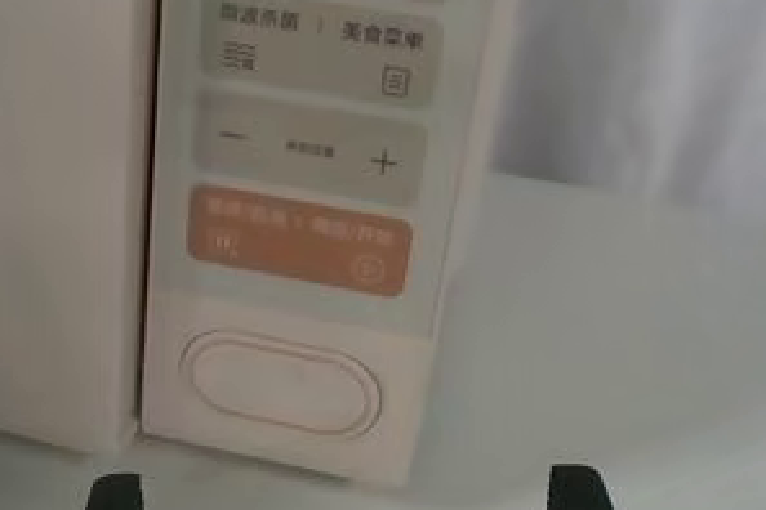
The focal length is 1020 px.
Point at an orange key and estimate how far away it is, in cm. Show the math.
Position in the image: (300, 238)
Opposite edges: (189, 219), (409, 261)
Size in the image = sqrt((409 - 189)^2 + (261 - 219)^2) = 224 px
Real size: about 5.9 cm
Distance = focal length * real size / size in the image = 1020 * 5.9 / 224 = 26.9 cm
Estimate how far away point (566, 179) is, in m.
0.632
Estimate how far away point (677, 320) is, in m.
0.422
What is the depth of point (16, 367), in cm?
30.4
